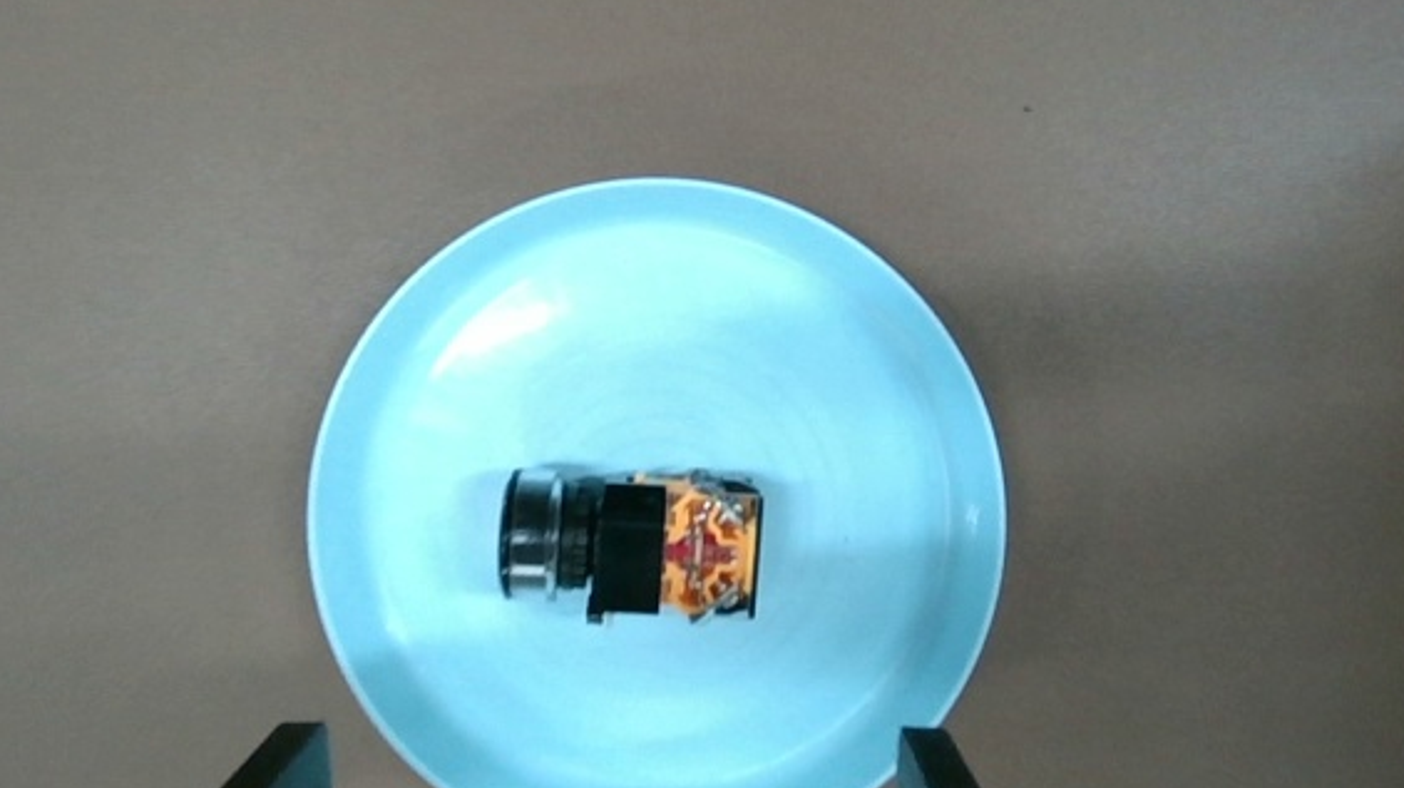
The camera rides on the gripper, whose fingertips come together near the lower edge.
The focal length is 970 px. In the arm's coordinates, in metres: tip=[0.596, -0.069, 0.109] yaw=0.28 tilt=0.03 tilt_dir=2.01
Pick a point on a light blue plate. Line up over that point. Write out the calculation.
Light blue plate: at (619, 324)
Spot straight below the gripper: (639, 612)
Error right in the picture ≈ -0.004 m
Error up in the picture ≈ 0.081 m
Picture right, in the arm's axes = (cos(yaw), sin(yaw)) = (cos(0.28), sin(0.28)) = (0.961, 0.276)
Picture up, in the arm's axes = (-sin(yaw), cos(yaw)) = (-0.276, 0.961)
Move = error right · picture right + error up · picture up = -0.004 · (0.961, 0.276) + 0.081 · (-0.276, 0.961) = (-0.026, 0.077) m
Goal = tip + move = (0.596, -0.069) + (-0.026, 0.077) = (0.570, 0.008) m
Length of the move = √((-0.026)² + 0.077²) = 0.081 m
Lined up before moving (within 0.02 m)? 0.081 ≥ 0.02, so no
